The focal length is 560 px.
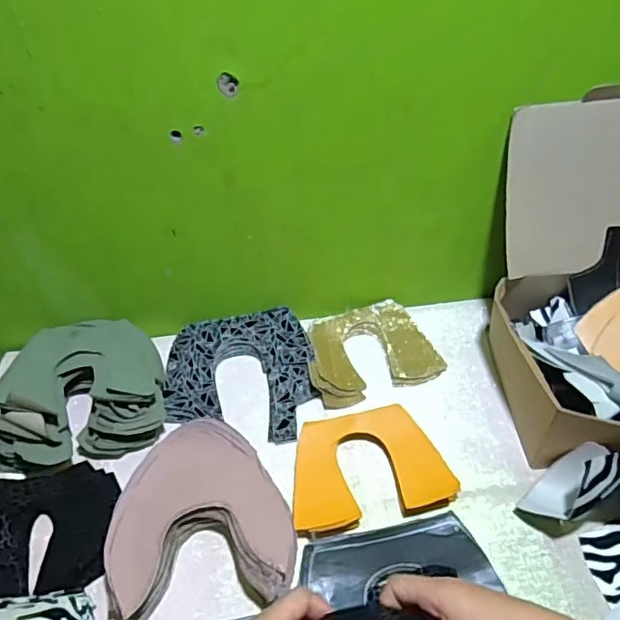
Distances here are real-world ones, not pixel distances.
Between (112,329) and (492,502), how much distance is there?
48.4 cm

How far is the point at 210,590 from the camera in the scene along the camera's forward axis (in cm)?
53.9

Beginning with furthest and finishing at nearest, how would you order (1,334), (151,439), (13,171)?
(1,334) > (151,439) > (13,171)

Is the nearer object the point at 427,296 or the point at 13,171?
the point at 13,171

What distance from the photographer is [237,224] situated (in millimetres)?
659

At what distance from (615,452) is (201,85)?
53.3 centimetres

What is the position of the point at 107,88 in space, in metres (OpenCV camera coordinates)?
(-0.192, -0.210, 0.529)

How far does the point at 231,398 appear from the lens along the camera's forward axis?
0.69 meters

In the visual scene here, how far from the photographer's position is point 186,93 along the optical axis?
1.782 feet

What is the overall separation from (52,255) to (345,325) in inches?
14.76

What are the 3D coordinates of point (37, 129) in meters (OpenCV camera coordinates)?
(-0.269, -0.178, 0.551)

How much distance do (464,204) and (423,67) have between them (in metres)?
0.18

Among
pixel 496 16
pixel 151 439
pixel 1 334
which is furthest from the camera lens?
pixel 1 334

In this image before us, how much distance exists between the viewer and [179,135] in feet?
1.88

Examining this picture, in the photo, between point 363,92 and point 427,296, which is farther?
point 427,296

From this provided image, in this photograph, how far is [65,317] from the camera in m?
0.72

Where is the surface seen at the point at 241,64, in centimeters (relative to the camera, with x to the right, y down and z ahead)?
(-6.5, -23.3, 53.2)

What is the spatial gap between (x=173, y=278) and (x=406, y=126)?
338 millimetres

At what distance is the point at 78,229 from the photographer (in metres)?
0.64

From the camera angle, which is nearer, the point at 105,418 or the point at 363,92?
the point at 363,92

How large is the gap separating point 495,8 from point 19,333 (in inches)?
26.86

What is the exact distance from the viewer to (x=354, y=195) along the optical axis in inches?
25.34

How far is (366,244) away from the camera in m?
0.70
